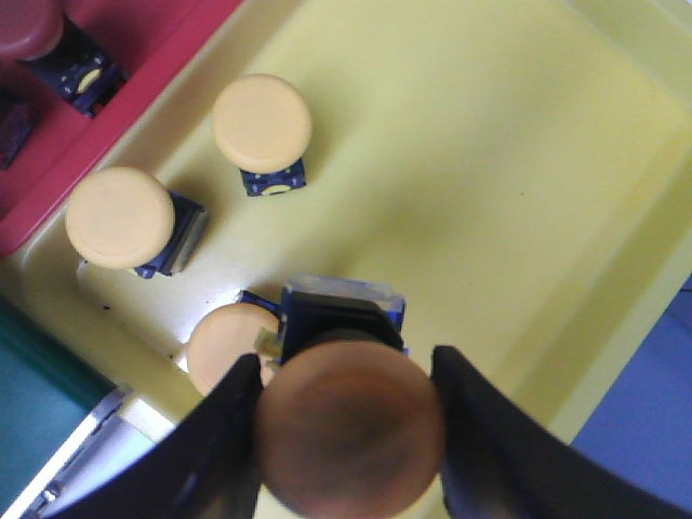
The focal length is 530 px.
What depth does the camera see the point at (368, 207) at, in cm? ~28.5 cm
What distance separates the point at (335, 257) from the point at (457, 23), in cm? ~14.6 cm
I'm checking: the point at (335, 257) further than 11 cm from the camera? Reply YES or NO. YES
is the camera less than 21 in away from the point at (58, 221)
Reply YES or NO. YES
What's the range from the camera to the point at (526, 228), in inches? ~11.5 in
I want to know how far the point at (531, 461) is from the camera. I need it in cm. ~7.2 cm
